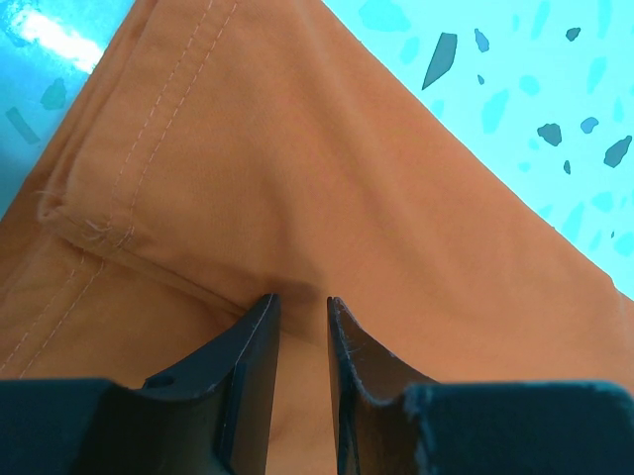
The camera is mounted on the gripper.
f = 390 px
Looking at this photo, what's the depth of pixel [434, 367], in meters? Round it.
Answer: 0.20
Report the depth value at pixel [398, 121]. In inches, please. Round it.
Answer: 6
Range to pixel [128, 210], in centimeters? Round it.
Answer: 11
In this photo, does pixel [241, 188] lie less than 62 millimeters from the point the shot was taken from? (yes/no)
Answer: no
